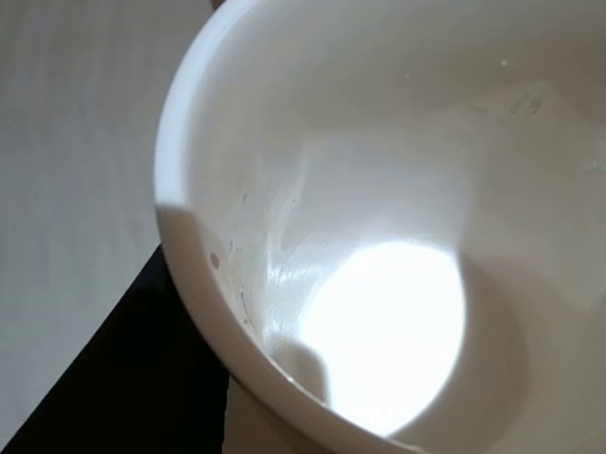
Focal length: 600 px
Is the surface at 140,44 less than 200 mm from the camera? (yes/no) No.
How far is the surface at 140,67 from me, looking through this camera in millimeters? 276 mm.
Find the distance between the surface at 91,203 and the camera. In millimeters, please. 245 mm.
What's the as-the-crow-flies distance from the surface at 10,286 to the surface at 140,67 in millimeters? 108 mm.
